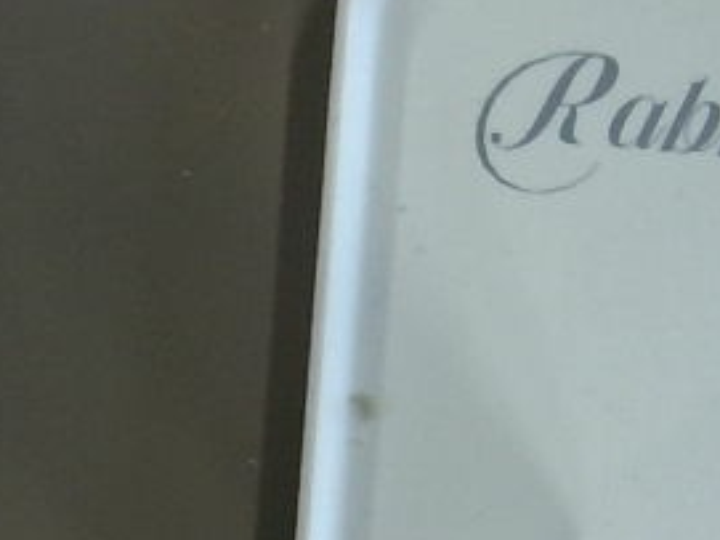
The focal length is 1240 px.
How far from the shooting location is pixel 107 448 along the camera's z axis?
0.755 ft

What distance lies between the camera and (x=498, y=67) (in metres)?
0.24

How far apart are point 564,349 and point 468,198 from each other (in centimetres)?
3.5

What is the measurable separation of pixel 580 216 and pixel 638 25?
38 millimetres

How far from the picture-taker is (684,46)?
241 millimetres

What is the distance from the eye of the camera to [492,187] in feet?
0.78

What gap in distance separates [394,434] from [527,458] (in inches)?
1.04

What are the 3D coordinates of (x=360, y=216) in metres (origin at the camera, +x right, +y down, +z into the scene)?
(0.000, -0.010, 0.232)

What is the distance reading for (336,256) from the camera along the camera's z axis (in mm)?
229

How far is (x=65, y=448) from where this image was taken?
22.9 cm

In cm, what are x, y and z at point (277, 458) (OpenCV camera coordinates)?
(-1.6, 3.6, 23.4)

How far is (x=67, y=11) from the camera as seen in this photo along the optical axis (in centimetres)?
22.7

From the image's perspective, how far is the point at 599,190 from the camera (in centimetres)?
24.0

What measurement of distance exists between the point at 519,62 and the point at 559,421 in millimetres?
69

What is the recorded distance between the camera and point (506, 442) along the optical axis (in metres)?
0.24

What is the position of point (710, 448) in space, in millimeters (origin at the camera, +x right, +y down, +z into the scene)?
(69, 35, 244)

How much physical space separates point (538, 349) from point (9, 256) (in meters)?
0.10

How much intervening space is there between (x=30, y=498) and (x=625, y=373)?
4.56 inches
